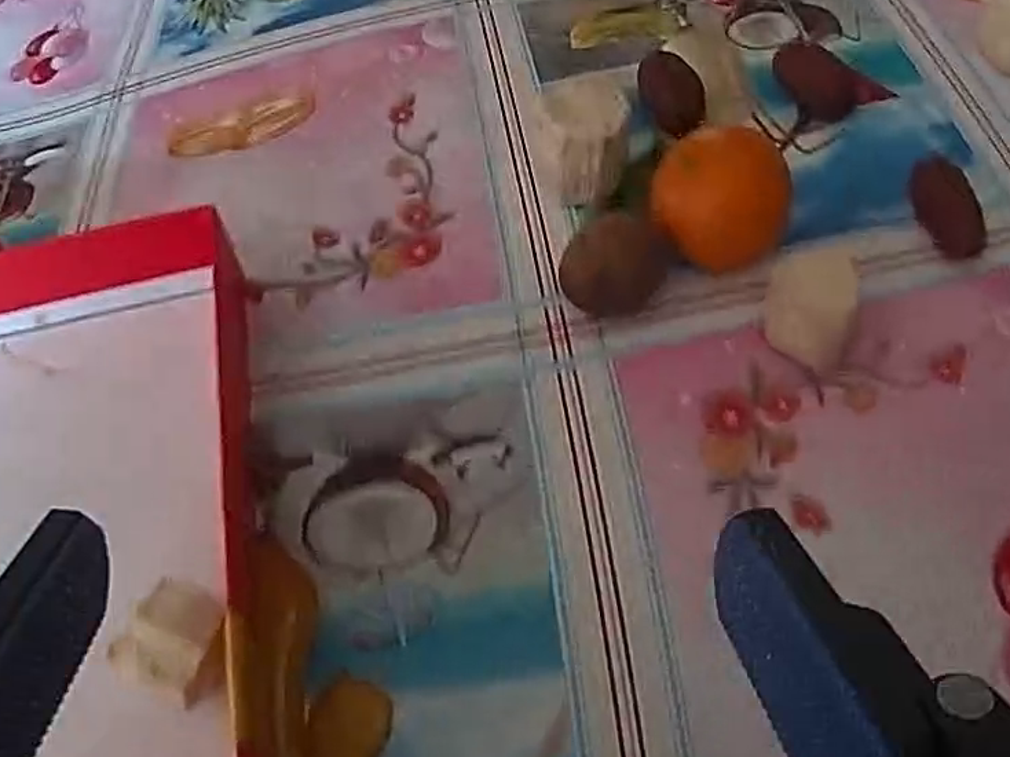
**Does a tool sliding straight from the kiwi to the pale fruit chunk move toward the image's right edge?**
No.

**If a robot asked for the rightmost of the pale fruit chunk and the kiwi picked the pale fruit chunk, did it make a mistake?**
Yes.

